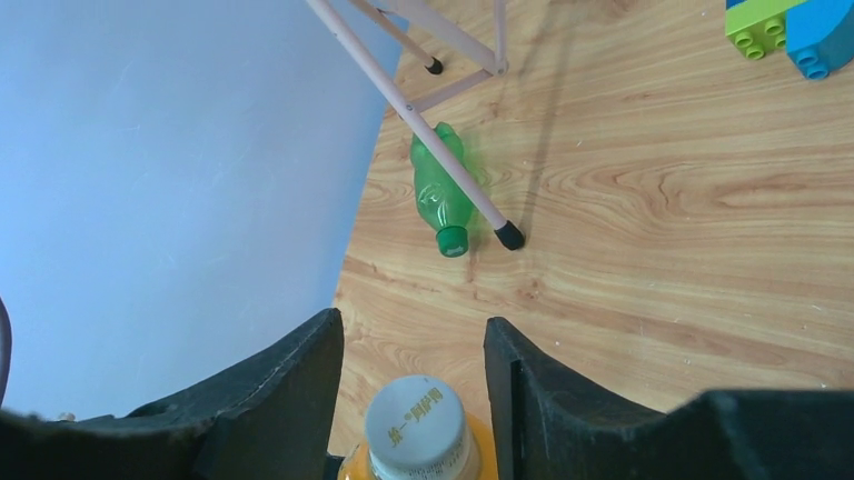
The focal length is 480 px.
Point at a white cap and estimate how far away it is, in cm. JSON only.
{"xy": [414, 421], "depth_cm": 13.4}
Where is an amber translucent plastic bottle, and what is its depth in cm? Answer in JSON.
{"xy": [417, 477], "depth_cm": 12.8}
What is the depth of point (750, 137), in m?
0.30
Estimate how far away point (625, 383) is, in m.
0.33
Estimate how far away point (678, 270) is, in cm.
31.6
